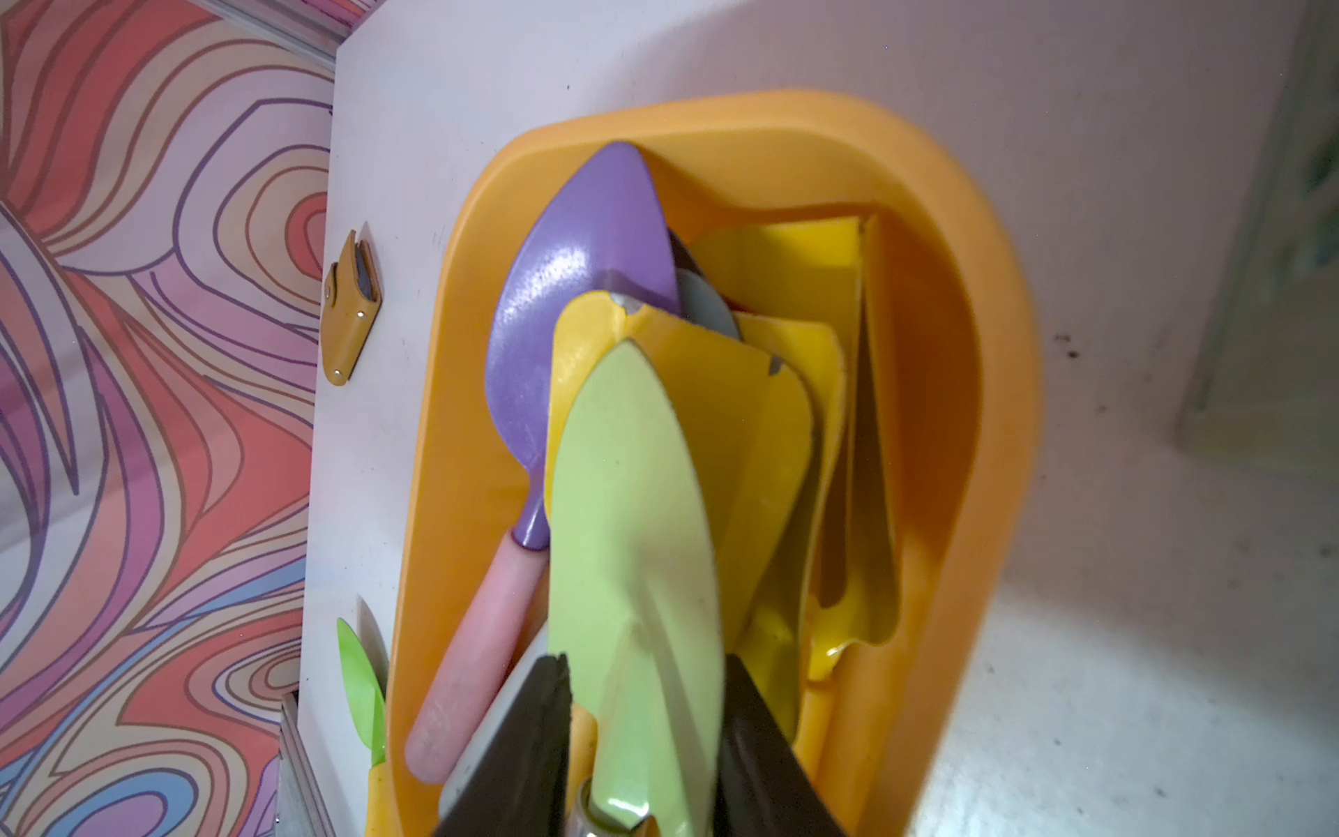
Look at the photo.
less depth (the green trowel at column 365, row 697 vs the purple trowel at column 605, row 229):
The purple trowel
